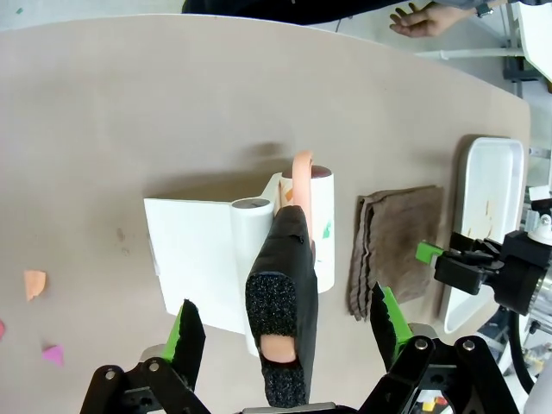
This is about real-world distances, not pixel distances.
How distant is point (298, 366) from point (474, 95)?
1.724ft

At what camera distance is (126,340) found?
0.800 ft

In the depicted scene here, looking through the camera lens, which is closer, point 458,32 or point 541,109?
point 458,32

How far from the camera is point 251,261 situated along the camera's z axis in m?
0.183

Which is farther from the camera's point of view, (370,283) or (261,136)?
(370,283)

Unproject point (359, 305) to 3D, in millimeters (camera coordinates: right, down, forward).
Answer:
(97, 104, 376)

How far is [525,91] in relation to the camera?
2521mm

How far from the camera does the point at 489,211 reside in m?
0.550

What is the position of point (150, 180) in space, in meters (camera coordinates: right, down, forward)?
(-0.102, -0.033, 0.226)

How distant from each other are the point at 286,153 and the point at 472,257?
233 millimetres

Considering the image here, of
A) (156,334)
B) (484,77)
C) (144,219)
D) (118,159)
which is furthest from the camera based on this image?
(484,77)

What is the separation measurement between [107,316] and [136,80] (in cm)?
19.4

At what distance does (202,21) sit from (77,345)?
296 millimetres

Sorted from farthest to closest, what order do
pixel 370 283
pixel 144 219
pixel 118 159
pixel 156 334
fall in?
pixel 370 283, pixel 156 334, pixel 144 219, pixel 118 159

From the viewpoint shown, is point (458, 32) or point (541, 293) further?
point (458, 32)

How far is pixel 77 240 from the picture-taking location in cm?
20.5

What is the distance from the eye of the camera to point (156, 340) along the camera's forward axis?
25.9cm

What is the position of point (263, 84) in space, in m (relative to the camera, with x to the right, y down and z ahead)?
(-0.016, -0.121, 0.251)

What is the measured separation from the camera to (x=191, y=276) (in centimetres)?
22.7

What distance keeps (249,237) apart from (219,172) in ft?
0.317

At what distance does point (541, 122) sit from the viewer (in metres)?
2.438

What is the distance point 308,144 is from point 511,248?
24.7cm

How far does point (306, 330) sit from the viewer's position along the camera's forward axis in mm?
139
